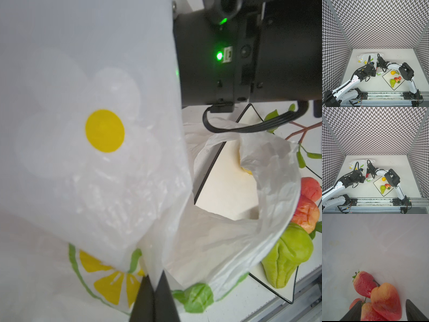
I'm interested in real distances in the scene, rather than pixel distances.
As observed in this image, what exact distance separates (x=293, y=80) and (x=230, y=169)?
210 millimetres

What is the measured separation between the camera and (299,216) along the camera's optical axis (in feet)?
1.000

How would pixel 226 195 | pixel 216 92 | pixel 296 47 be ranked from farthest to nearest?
1. pixel 226 195
2. pixel 216 92
3. pixel 296 47

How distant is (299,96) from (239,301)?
0.942 feet

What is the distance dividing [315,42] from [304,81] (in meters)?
0.017

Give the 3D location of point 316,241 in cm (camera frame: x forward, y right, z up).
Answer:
(36.4, 29.2, -14.3)

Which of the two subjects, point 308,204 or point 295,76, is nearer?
point 295,76

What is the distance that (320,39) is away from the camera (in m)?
0.098

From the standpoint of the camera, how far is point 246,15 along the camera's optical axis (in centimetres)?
10.3

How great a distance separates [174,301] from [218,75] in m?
0.115

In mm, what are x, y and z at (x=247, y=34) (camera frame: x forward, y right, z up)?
(106, 45, 64)

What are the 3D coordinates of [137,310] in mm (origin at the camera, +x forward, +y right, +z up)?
(61, -9, -50)

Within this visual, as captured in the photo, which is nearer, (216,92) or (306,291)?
(216,92)

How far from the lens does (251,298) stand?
0.285 metres

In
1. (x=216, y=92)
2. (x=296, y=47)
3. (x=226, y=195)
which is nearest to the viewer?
(x=296, y=47)

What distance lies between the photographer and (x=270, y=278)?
0.293m

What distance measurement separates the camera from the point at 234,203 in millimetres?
300

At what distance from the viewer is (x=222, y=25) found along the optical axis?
10.7 centimetres

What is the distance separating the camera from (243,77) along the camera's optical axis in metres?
0.116

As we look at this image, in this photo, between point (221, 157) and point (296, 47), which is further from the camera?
point (221, 157)

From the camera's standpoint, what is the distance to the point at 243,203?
30.7 centimetres

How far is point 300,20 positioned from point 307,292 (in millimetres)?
415
